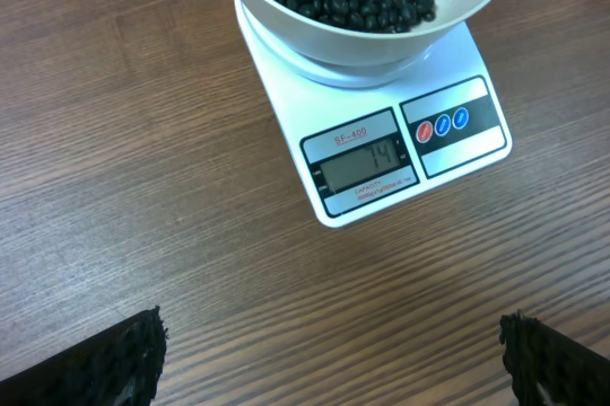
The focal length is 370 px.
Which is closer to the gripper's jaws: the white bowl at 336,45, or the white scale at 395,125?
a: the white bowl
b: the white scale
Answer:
a
